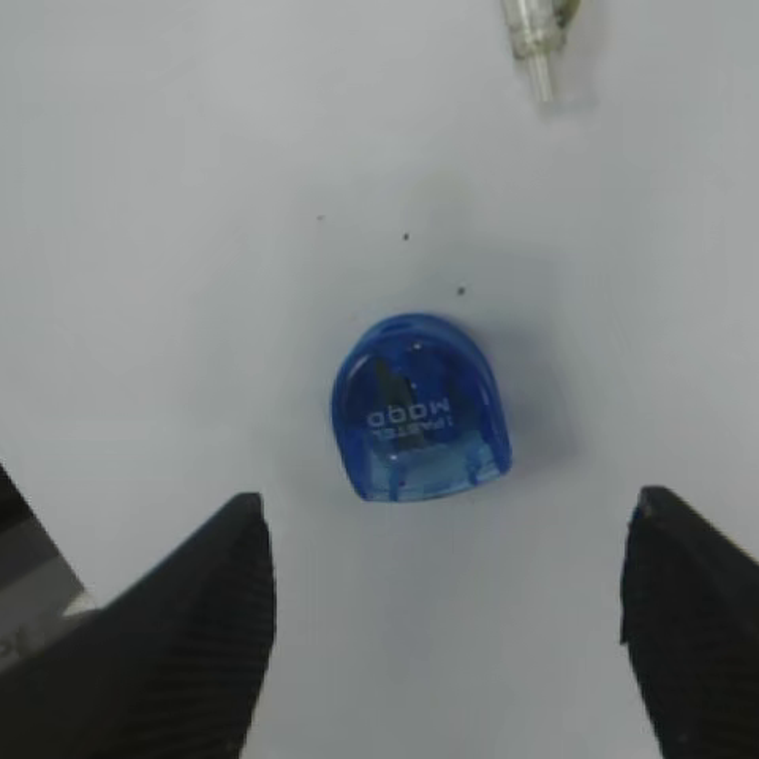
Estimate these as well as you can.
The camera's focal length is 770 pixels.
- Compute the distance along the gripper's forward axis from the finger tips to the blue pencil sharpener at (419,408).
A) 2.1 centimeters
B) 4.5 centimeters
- B
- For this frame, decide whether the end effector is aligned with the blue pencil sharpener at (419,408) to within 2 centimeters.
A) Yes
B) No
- A
